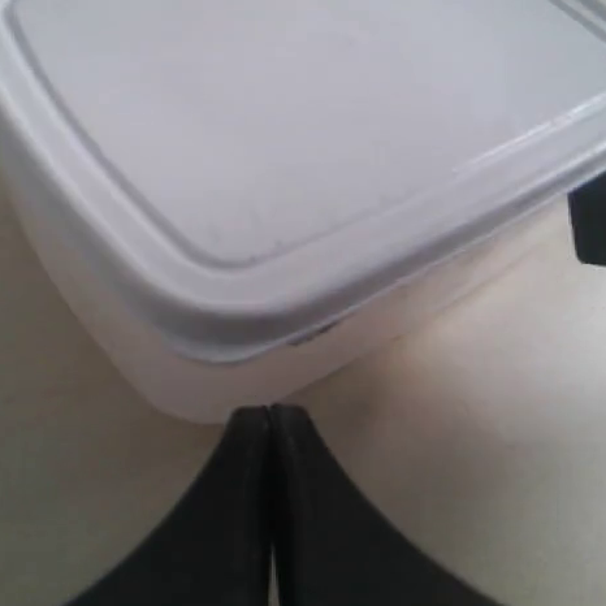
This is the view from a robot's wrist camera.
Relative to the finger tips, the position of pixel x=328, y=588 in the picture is lower.
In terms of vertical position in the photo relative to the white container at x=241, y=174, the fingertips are further down.
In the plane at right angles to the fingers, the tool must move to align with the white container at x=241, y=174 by 0.6 cm left and 4.6 cm up.
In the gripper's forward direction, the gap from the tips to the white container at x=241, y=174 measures 3.2 cm.
